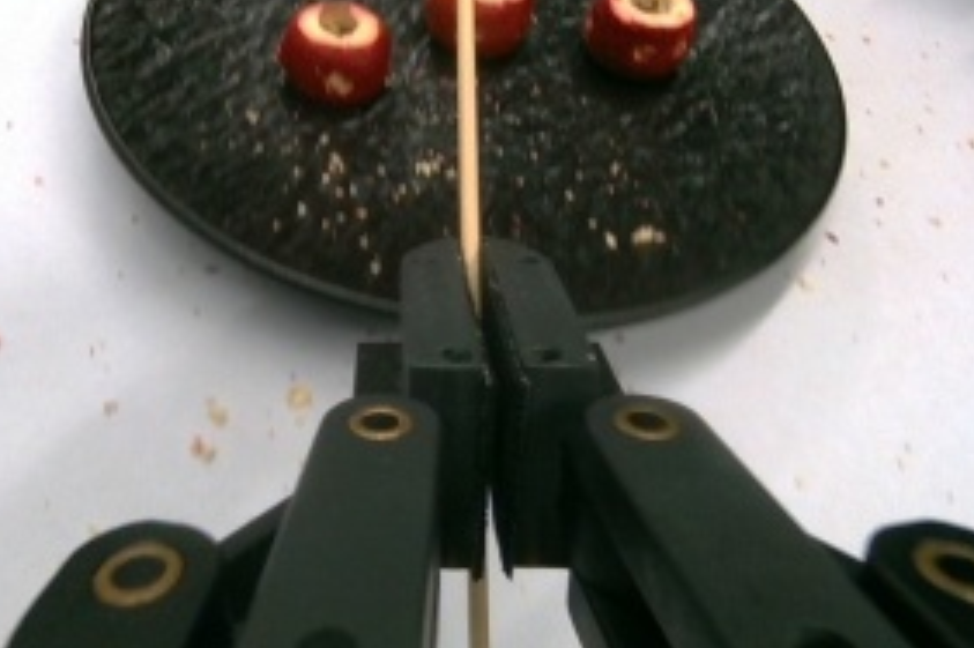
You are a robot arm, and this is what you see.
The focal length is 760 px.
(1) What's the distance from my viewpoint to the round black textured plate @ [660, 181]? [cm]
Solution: Around 19.2cm.
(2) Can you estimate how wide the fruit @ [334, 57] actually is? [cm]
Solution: Around 2.9cm.
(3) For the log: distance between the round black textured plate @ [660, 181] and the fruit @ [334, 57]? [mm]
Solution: Around 89mm.
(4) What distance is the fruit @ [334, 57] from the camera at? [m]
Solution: Around 0.193m.
